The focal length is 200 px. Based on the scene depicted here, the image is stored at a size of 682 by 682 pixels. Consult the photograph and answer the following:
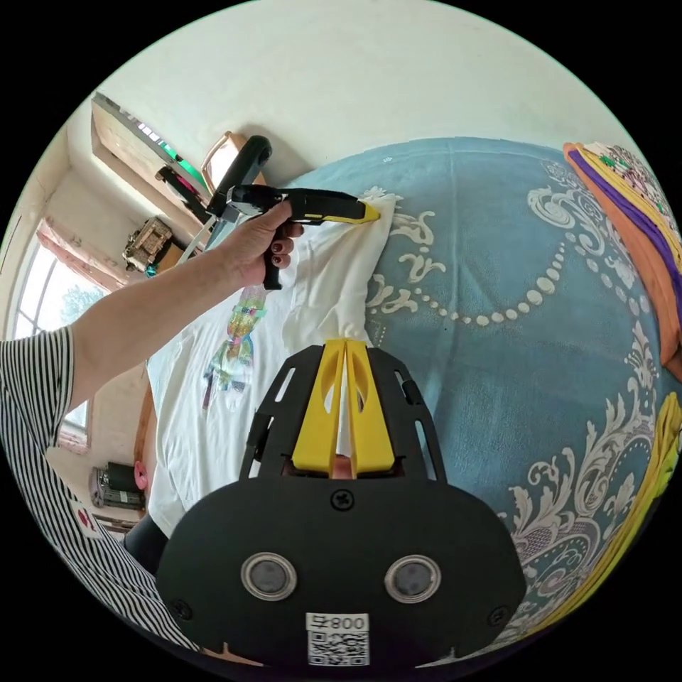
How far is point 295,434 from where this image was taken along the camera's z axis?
6.7 cm

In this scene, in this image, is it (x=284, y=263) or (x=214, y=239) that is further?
(x=214, y=239)

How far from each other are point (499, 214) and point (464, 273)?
128 millimetres

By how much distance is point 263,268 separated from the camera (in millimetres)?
233

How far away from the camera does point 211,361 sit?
0.369 metres

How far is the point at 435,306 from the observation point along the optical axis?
0.192 m

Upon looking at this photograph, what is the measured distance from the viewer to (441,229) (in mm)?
223

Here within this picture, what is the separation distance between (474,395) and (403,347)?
81 millimetres

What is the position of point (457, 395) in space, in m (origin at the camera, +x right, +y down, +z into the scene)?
(0.100, 0.042, 0.150)

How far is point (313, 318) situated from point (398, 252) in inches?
5.76

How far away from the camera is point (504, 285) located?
0.523 ft

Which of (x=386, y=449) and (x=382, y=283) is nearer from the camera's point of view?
(x=386, y=449)

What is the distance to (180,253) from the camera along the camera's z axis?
183.1 cm

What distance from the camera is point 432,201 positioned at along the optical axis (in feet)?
0.816

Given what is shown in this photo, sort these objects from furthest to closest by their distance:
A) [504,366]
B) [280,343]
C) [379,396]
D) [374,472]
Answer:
[280,343] > [504,366] > [379,396] > [374,472]

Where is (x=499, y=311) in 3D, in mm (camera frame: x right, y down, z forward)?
(153, -34, 155)

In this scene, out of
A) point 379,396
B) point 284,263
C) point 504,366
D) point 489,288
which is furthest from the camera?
point 284,263

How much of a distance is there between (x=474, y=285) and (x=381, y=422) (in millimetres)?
189

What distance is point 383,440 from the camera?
6.5 cm

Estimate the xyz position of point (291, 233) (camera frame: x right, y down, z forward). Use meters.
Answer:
(-0.064, -0.145, 0.228)

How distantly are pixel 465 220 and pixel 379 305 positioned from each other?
0.583ft

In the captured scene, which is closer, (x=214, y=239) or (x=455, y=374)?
(x=455, y=374)

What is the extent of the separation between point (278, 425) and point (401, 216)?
13.01 inches
